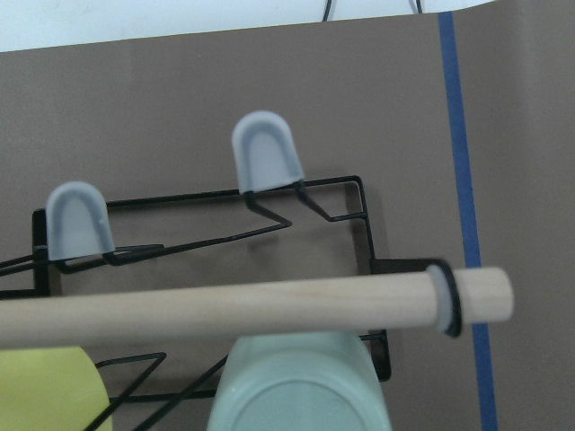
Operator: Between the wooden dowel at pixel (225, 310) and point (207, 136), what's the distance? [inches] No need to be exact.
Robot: 8 inches
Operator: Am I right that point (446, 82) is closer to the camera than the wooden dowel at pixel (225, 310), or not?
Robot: No
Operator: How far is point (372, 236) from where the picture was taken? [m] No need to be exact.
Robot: 0.29 meters
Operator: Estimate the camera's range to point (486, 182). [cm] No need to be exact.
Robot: 29 centimeters
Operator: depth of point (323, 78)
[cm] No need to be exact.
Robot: 30 centimeters
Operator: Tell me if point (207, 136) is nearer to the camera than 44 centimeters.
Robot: Yes
